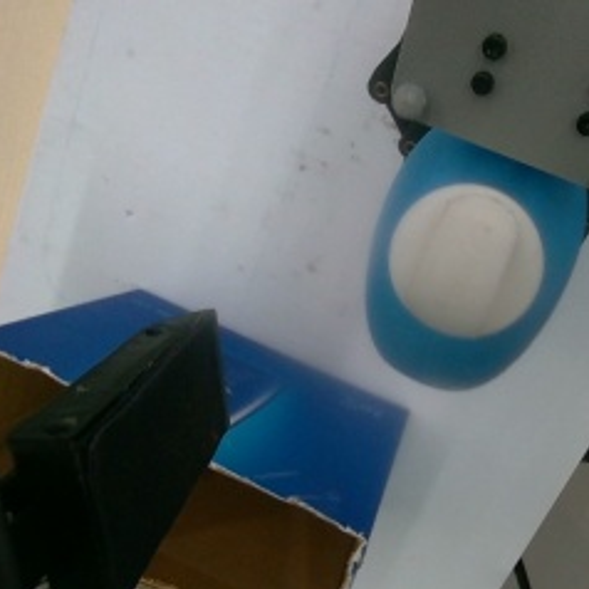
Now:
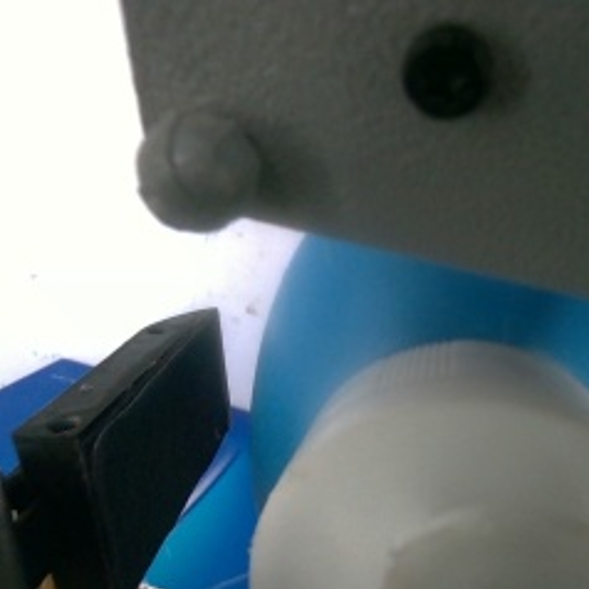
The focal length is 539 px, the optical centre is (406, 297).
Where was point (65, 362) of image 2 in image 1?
[141, 292]
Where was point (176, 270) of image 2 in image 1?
[253, 225]
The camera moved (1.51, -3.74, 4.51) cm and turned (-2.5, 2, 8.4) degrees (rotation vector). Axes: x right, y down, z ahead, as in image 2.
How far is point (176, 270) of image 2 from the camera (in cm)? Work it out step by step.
Same point in image 1: (253, 225)
Lens distortion: small
With the camera's turn undone = (253, 225) rotated by (2.5, -2, -8.4) degrees = (221, 225)
Shift in x = 221 - 176 = 45 px
Pixels from centre = 221 - 406 = -185 px
Depth = (focal length · move right - pixels from centre · move ahead) / shift = (539 · 1.51 - (-185) · 4.51) / 45 = (813.89 - (-834.35)) / 45 = 1648.24 / 45 = 36.6 cm
